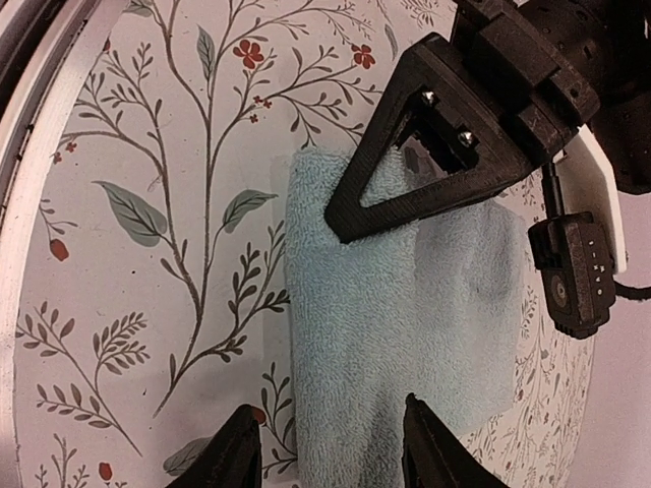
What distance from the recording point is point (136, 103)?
118mm

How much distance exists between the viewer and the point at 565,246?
0.386 feet

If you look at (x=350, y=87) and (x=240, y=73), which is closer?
(x=240, y=73)

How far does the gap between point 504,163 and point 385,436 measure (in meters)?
0.114

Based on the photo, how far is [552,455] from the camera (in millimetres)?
345

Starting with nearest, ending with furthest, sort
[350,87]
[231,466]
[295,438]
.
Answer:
[231,466] < [295,438] < [350,87]

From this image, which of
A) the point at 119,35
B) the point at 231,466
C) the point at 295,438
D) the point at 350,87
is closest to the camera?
the point at 231,466

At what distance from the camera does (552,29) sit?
0.106 m

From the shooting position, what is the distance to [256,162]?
0.481 ft

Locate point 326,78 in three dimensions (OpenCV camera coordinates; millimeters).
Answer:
(-1, -88, 173)

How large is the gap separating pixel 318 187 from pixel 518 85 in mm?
85

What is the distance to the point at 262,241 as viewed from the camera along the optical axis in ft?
0.478

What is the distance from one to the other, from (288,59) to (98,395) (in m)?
0.175

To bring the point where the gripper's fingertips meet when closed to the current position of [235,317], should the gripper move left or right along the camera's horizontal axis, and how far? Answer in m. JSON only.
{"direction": "left", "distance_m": 0.039}

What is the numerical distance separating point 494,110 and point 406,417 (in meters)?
0.110

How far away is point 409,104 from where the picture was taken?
0.126 metres

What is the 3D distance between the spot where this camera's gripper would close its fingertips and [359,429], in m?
0.036

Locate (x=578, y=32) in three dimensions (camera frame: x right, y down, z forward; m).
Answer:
(0.110, -0.092, 0.104)

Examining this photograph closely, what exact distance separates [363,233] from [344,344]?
0.141 feet

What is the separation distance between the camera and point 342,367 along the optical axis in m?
0.125

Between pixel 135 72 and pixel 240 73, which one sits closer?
pixel 135 72

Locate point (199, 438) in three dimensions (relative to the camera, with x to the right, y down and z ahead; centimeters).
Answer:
(-5.2, 8.1, 12.0)

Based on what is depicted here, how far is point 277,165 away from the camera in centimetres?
15.2

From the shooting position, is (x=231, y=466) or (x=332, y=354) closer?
(x=231, y=466)

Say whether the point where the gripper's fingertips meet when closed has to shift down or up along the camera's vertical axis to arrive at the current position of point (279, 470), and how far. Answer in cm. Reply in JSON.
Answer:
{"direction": "down", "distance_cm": 5.5}

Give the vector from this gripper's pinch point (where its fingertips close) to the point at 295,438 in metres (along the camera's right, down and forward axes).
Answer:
(-0.016, 0.040, 0.051)

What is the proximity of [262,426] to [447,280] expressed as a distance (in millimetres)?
126
